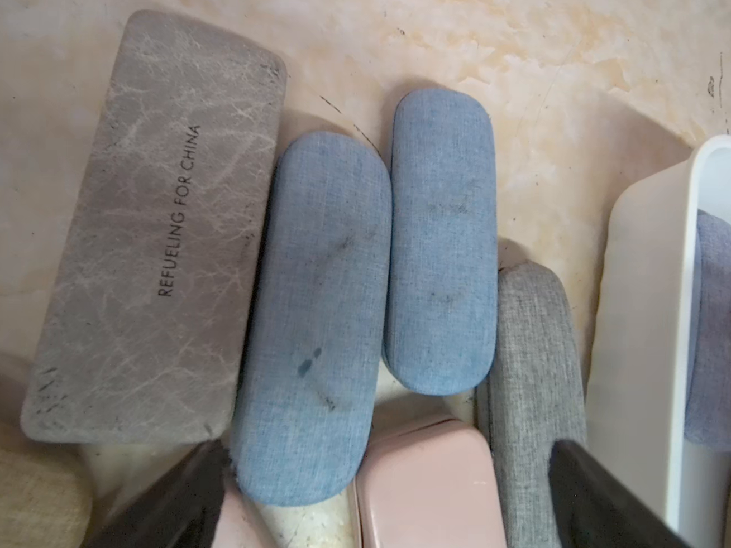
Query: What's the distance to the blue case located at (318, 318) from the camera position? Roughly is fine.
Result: 163 mm
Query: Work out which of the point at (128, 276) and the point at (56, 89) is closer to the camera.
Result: the point at (128, 276)
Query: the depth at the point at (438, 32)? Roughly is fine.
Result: 241 mm
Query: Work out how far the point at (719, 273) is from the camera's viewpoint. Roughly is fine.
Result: 257 mm
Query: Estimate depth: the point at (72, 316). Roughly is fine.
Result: 136 mm
